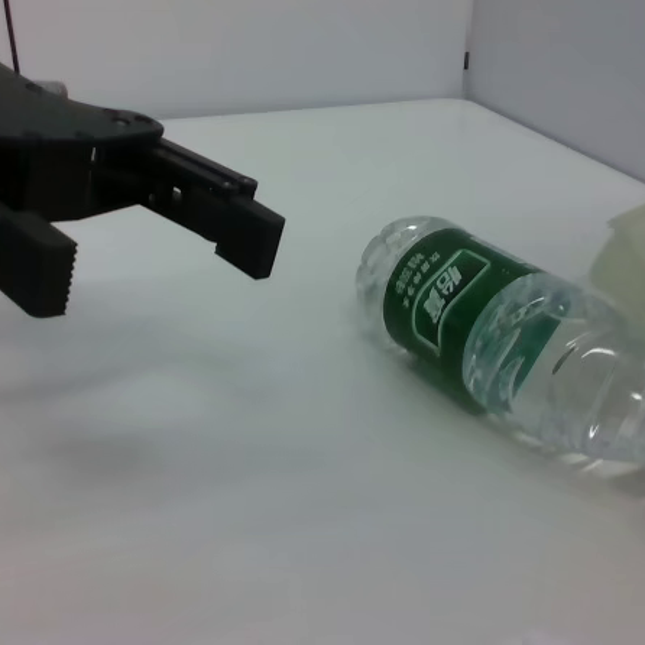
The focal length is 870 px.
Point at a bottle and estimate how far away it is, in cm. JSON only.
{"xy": [515, 337], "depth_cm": 33.0}
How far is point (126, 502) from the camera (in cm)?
31.2
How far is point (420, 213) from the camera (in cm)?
57.3
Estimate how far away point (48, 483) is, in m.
0.320
